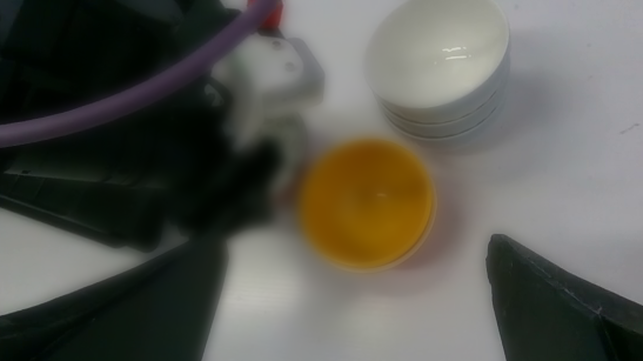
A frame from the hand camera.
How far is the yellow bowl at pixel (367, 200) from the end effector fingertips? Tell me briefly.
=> roughly 27.0 centimetres
